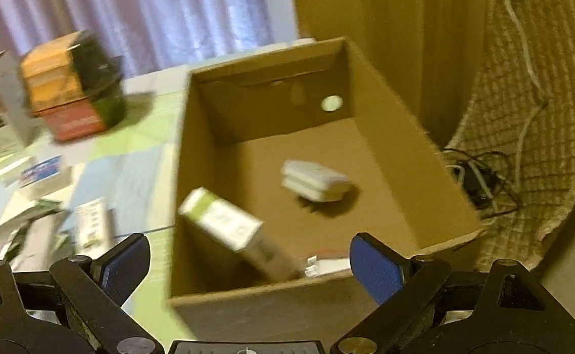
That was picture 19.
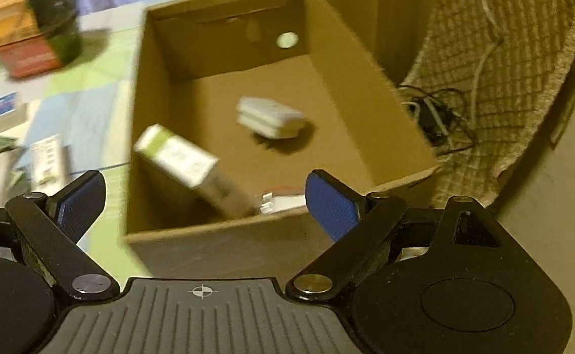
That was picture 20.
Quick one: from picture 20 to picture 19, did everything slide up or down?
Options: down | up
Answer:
down
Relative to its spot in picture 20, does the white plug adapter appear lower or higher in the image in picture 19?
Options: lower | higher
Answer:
lower
